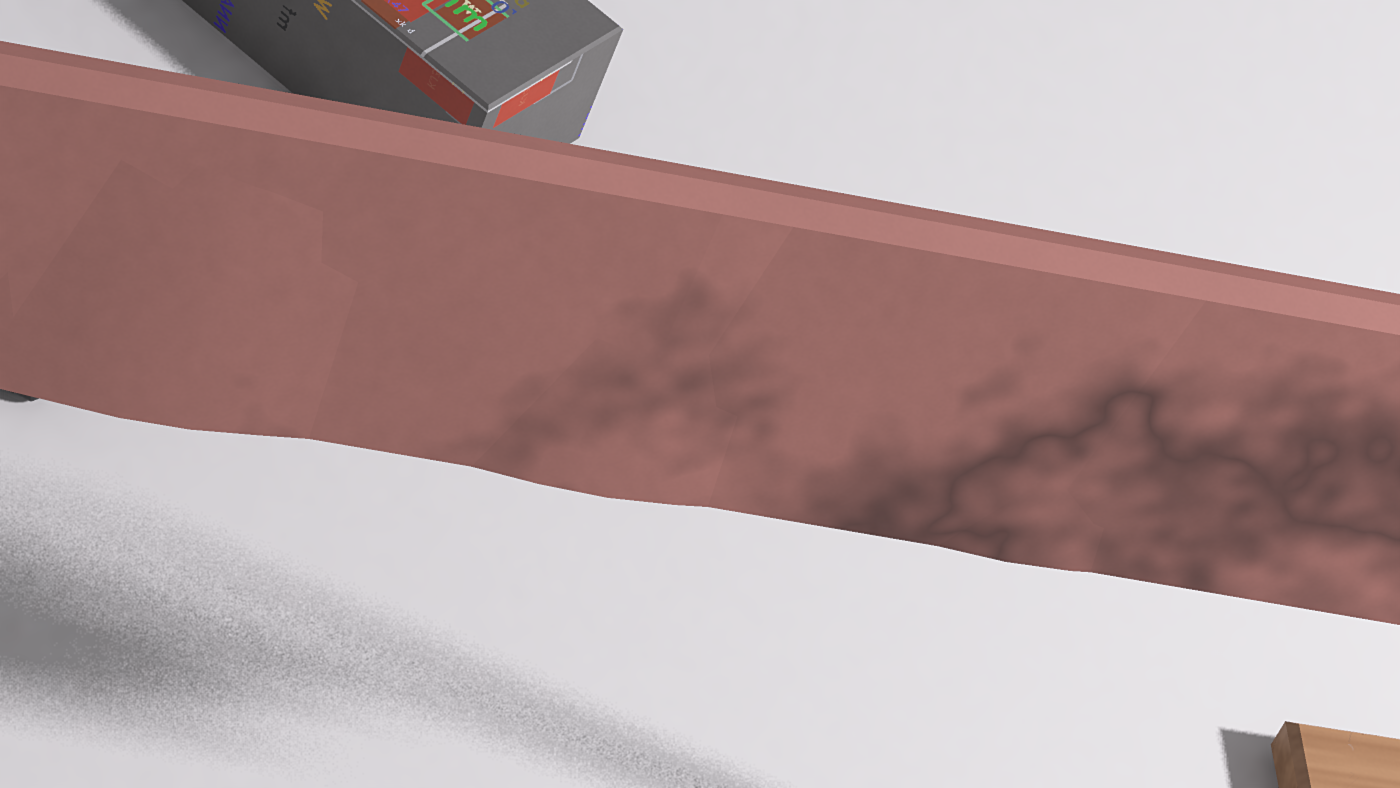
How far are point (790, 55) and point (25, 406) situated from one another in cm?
23.2

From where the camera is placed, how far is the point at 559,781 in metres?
1.00

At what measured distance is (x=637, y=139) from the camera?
113.3 cm

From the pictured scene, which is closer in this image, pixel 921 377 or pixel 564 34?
pixel 921 377

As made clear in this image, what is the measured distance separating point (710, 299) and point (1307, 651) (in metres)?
0.30

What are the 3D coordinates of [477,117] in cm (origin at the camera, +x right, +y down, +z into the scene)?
(-4.7, -5.9, 107.3)

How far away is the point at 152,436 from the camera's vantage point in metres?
1.02

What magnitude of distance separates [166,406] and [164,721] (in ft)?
0.51

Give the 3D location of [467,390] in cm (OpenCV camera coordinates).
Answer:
(-3.9, -0.1, 83.8)

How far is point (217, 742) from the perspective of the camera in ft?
3.20

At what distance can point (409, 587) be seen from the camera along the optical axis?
3.341 feet

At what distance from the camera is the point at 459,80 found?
107.3cm

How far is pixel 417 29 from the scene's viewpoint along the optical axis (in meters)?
1.08

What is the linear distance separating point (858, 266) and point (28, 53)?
14.0 cm

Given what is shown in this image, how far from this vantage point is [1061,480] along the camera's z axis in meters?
0.86

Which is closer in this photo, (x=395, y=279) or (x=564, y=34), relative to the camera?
(x=395, y=279)

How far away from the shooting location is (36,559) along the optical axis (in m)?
0.99

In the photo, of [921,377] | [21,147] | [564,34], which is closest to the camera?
[21,147]

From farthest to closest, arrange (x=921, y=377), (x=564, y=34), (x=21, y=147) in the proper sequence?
(x=564, y=34) → (x=921, y=377) → (x=21, y=147)

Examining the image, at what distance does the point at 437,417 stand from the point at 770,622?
0.700 ft

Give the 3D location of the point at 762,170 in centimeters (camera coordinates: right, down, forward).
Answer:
(1.4, -5.1, 113.9)

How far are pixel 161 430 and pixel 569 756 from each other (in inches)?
4.29

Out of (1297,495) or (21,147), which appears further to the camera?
(1297,495)
